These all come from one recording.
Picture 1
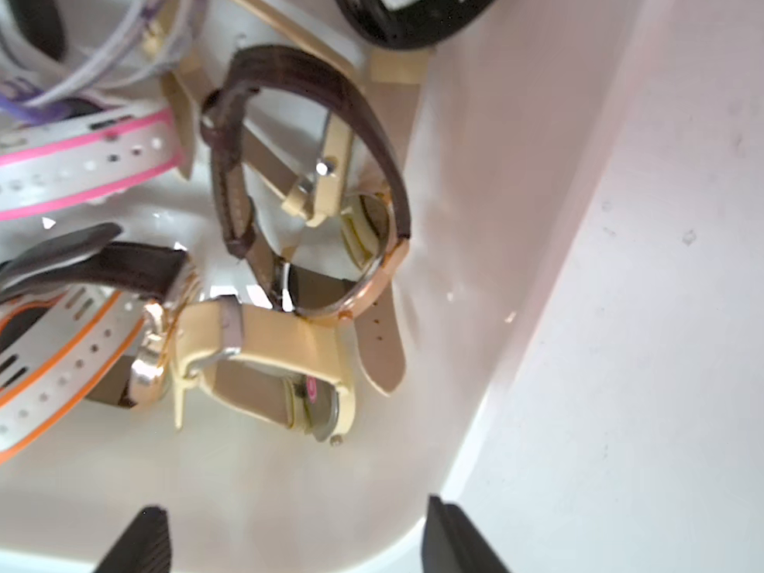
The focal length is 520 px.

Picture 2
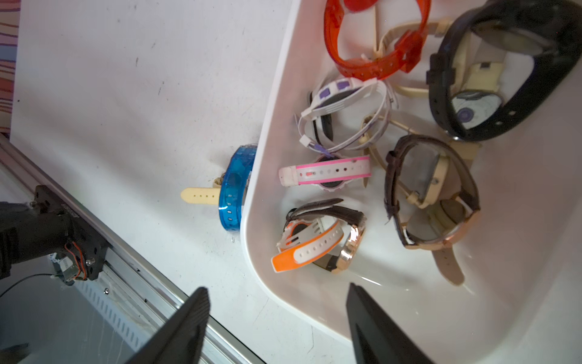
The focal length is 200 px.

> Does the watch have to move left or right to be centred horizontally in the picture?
left
